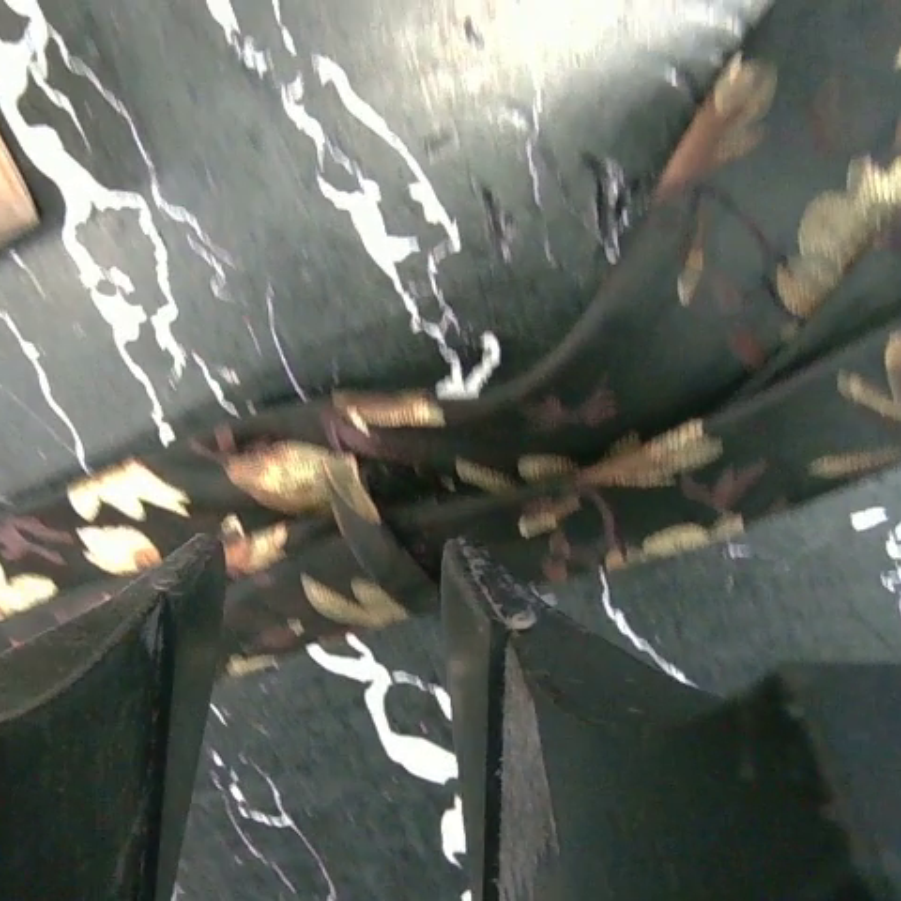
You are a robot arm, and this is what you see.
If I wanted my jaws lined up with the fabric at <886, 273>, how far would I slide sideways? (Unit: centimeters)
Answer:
10.0 cm right
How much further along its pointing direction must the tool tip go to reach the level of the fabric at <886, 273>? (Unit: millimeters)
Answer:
34 mm
